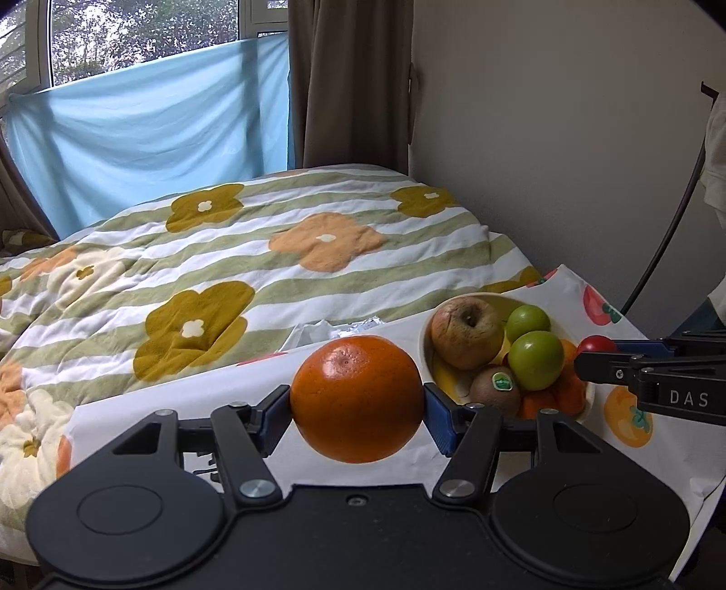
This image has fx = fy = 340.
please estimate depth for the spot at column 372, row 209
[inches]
39.9
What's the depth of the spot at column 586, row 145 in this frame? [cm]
68.5
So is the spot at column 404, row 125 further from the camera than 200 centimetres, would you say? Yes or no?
No.
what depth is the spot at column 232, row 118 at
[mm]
1231
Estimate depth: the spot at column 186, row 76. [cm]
101.3
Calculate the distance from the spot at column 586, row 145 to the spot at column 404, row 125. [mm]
862
